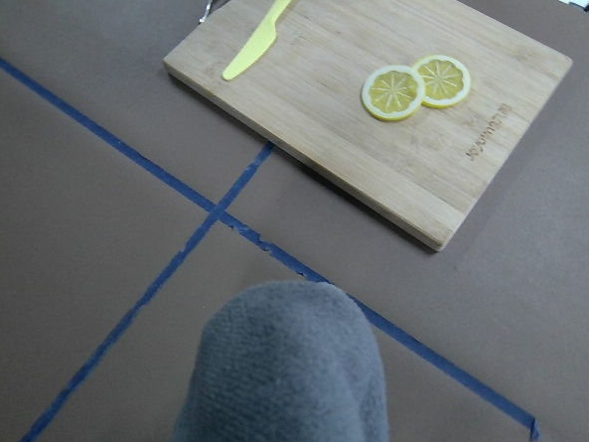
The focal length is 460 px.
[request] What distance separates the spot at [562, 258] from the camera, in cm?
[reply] roughly 38.6 cm
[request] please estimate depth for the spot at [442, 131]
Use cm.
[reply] roughly 41.8 cm
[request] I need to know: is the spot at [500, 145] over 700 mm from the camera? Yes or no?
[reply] no
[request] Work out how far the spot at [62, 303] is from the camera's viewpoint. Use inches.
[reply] roughly 15.5 in
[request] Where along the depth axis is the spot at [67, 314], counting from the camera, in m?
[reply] roughly 0.391 m
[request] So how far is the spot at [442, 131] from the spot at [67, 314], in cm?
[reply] roughly 36.6 cm
